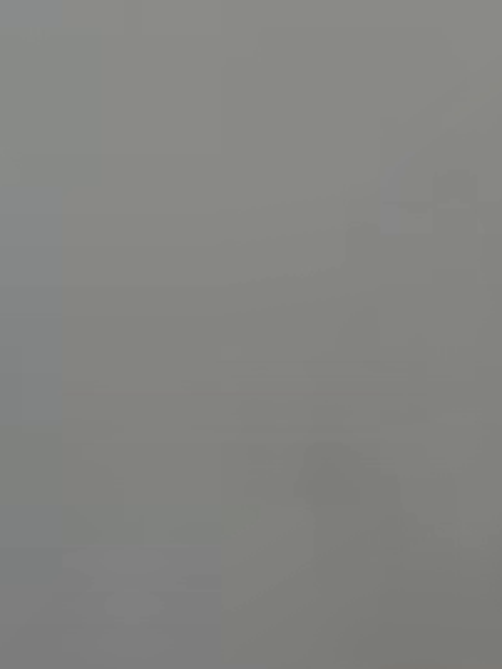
(1) Depth of point [475, 376] from the viewer?
A. 40.5 cm
B. 66.0 cm
C. 24.9 cm
Solution: C. 24.9 cm
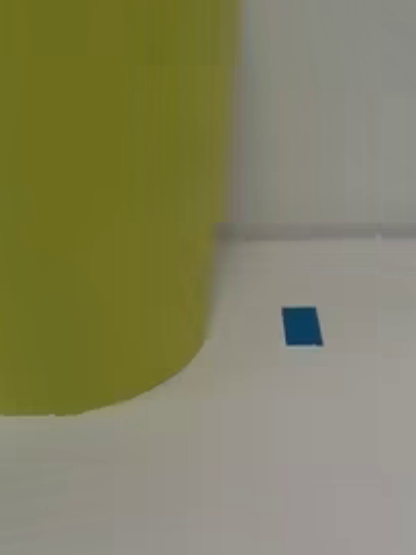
(2) Depth of point [135, 298] from the viewer?
A. 57.2 cm
B. 34.4 cm
C. 20.7 cm
D. 12.4 cm
Solution: B. 34.4 cm
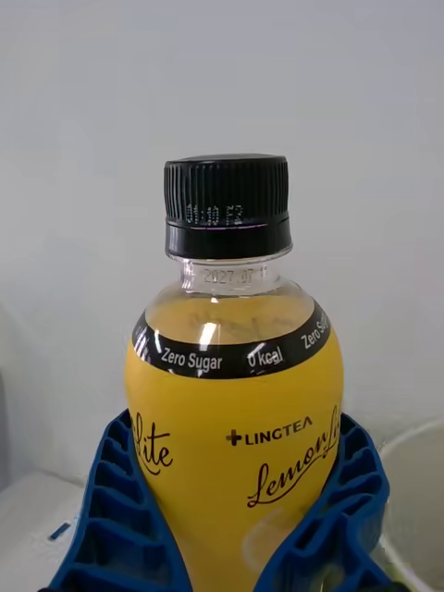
(3) Depth of point [374, 43] from the viewer?
A. 12.5 cm
B. 31.2 cm
C. 19.7 cm
D. 49.4 cm
Solution: B. 31.2 cm
